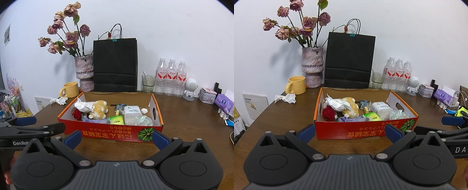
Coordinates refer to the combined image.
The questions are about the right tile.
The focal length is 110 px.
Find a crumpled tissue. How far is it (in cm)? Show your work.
Location: (338, 104)
Edge pixels: (324, 100), (351, 109)
Apparent size = √((351 - 324)² + (109 - 100)²) = 28 px
Actual size ≈ 9.0 cm
Distance = focal length · actual size / apparent size = 110 · 9.0 / 28 = 35.4 cm
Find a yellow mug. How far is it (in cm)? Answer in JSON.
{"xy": [296, 85], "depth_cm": 51.7}
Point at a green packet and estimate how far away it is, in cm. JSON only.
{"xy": [372, 117], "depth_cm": 37.8}
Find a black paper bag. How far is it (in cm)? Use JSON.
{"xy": [349, 61], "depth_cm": 57.5}
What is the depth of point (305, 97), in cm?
52.0
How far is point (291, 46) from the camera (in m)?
0.620
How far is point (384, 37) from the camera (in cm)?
61.0
